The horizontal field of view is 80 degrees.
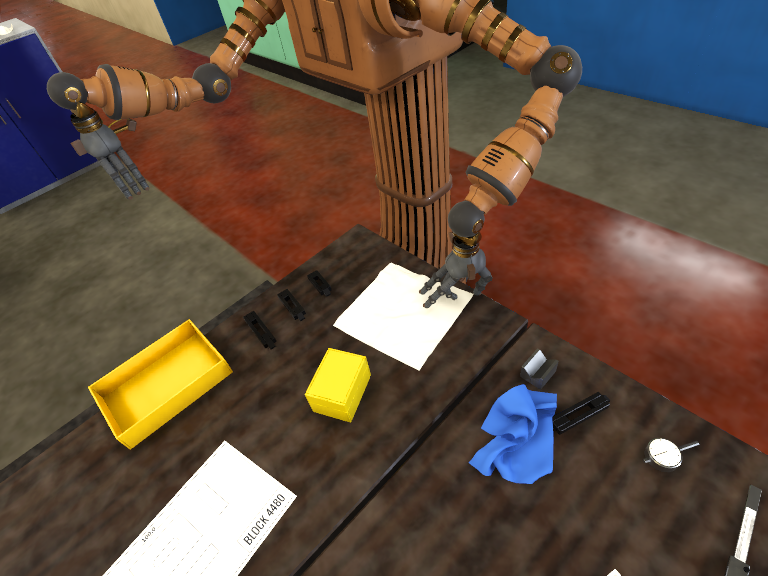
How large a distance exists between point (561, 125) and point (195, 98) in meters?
2.690

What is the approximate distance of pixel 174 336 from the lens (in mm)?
1133

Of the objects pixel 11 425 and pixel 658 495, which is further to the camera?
pixel 11 425

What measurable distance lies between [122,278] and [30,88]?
1611 mm

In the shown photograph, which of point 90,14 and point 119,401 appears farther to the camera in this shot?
point 90,14

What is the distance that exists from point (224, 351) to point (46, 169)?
3.220 meters

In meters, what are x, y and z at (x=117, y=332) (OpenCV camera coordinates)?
(-1.380, 0.230, 2.365)

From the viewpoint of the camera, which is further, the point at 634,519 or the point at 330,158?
the point at 330,158

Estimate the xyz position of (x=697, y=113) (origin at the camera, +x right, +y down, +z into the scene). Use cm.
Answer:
(209.7, -116.7, 305.5)

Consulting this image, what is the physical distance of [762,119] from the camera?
2.841 m

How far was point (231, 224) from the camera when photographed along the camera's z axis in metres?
2.871

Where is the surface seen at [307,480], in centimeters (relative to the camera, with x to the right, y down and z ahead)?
(-14.9, 37.4, 88.7)

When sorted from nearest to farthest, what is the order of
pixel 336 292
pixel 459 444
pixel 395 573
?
pixel 395 573 < pixel 459 444 < pixel 336 292

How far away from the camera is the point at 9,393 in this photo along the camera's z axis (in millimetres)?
2183

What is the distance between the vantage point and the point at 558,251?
2360mm

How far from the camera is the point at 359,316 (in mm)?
1148

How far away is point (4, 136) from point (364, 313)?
3370mm

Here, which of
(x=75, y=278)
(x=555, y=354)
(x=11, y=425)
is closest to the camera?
(x=555, y=354)

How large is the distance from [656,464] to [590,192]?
2149 mm

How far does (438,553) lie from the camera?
0.775 meters

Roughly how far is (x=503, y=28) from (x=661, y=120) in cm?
275.0

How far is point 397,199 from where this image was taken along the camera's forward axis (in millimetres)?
1640

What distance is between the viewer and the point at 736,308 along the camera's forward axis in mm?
1996
